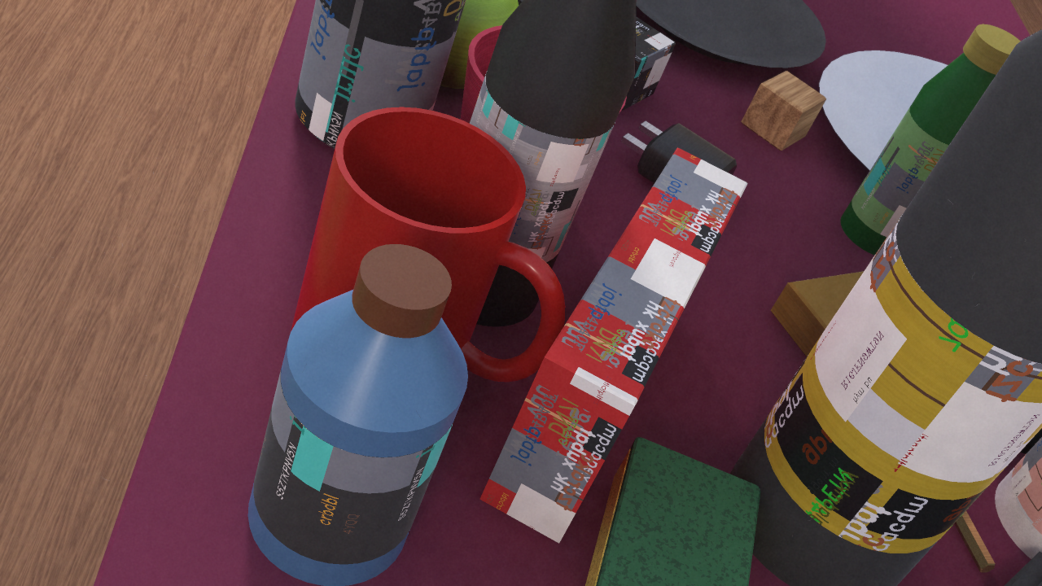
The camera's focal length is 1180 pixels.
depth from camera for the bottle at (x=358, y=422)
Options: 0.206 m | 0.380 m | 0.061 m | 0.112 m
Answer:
0.380 m
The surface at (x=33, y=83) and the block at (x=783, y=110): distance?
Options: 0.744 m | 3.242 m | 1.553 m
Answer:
1.553 m
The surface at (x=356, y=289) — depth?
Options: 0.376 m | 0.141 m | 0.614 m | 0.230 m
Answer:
0.376 m
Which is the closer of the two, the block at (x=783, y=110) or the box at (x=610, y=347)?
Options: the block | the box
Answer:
the box
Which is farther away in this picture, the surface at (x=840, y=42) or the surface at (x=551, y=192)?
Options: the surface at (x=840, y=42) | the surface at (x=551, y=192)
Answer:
the surface at (x=840, y=42)
